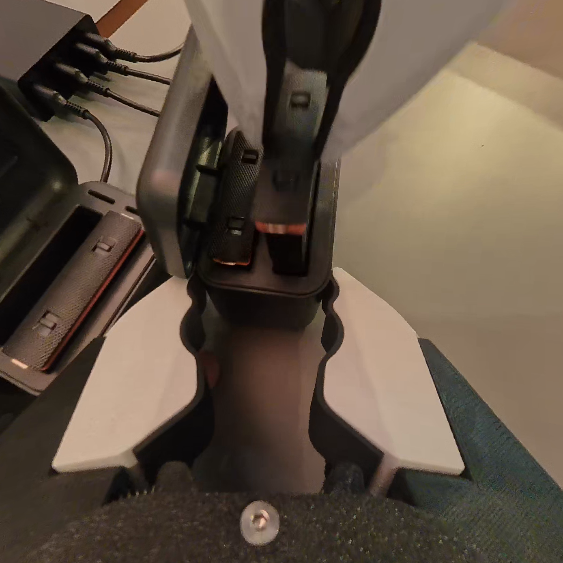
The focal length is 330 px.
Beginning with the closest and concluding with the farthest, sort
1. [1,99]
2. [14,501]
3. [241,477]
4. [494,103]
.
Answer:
1. [14,501]
2. [1,99]
3. [241,477]
4. [494,103]

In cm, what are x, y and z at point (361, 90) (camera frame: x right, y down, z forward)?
(1.6, -4.0, 7.2)

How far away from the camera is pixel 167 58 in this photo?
0.21 m

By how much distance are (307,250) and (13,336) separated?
98 millimetres

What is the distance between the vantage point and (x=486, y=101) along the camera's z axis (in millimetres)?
217

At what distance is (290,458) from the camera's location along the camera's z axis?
13.3 cm

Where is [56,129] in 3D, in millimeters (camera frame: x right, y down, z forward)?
(-142, -95, 204)

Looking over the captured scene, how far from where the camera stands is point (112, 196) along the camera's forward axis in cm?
12.5

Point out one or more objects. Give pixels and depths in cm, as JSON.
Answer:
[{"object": "charger", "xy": [263, 298], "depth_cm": 11.4}, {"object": "counter", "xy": [487, 245], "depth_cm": 17.6}]

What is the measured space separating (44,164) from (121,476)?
0.12 m

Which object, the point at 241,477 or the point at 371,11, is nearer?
the point at 371,11

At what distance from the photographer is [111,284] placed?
4.34 inches

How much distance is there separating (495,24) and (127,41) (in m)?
0.26

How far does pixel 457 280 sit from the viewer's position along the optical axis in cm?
16.7

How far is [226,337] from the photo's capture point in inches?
6.02

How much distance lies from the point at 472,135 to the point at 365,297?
0.16m

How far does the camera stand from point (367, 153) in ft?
0.65
